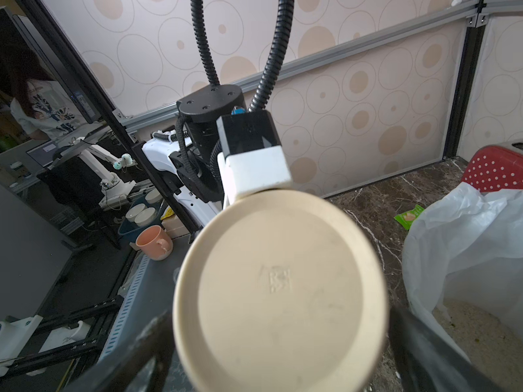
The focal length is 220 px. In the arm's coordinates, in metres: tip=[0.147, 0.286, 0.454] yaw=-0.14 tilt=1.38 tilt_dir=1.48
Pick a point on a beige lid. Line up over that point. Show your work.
Beige lid: at (281, 296)
Where the gripper would land: (282, 320)
Error right in the image: about 0.005 m
Error up in the image: about -0.001 m
Image right, in the arm's axes = (cos(yaw), sin(yaw)) = (cos(-0.14), sin(-0.14)) = (0.990, -0.140)
Image up, in the arm's axes = (-sin(yaw), cos(yaw)) = (0.140, 0.990)
Move = error right * image right + error up * image up = 0.005 * (0.990, -0.140) + (-0.001) * (0.140, 0.990) = (0.005, -0.002) m
New position = tip + move = (0.147, 0.286) + (0.005, -0.002) = (0.152, 0.284) m
Length of the move = sqrt(0.005^2 + (-0.002)^2) = 0.005 m
Lined up before the move (within 0.02 m)? 0.005 < 0.02, so yes
